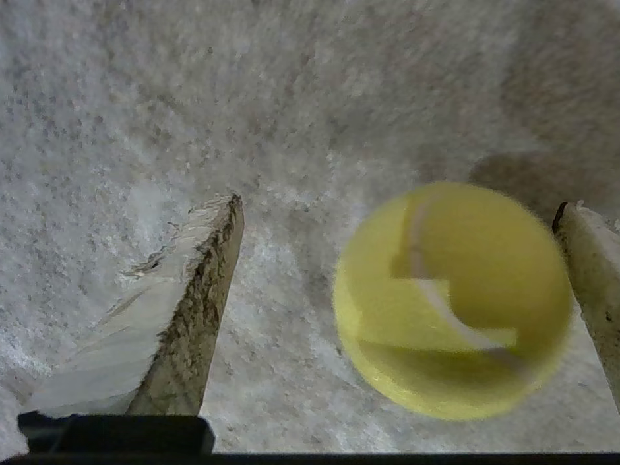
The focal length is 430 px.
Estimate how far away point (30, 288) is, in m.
0.27
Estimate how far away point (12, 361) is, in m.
0.32
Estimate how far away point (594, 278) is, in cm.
10.3
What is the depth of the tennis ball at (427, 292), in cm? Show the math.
Real size ≈ 6.3 cm
Opposite edges: (336, 266), (567, 334)
Size in the image = √((567 − 336)² + (334 − 266)²) = 241 px
Distance from the camera = focal length × real size ÷ size in the image = 430 × 6.3 ÷ 241 = 11.2 cm
